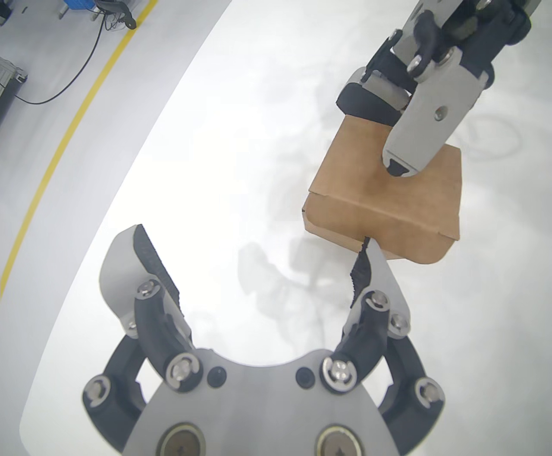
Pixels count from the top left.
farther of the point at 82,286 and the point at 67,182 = point at 67,182
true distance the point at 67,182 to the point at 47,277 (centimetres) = 62
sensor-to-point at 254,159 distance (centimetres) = 25
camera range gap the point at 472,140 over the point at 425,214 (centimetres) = 9
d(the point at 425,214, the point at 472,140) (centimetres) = 19
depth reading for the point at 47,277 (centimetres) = 122
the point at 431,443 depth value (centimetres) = 17
